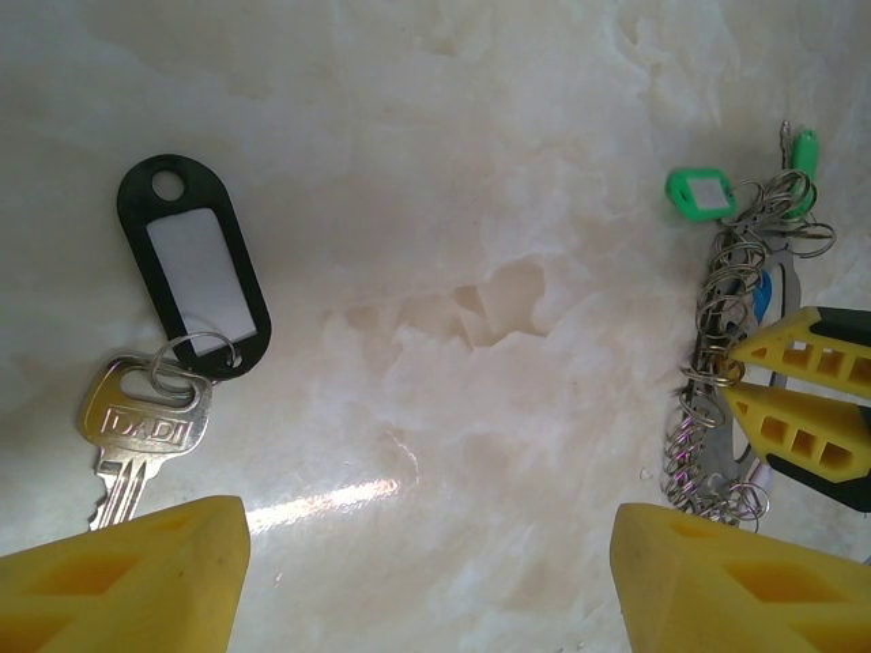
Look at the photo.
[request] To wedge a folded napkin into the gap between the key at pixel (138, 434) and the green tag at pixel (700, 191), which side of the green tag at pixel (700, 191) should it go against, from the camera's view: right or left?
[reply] Left.
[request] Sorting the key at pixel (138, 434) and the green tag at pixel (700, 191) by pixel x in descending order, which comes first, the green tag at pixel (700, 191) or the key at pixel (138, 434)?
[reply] The green tag.
